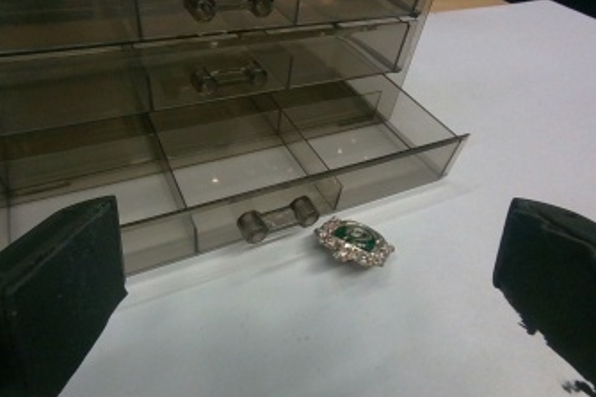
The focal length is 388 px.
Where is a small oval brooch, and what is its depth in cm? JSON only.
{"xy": [354, 242], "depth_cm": 17.4}
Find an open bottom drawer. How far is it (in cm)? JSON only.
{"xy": [251, 175], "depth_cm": 21.3}
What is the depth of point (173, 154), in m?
0.210
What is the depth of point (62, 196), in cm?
18.9
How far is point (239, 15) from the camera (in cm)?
16.4
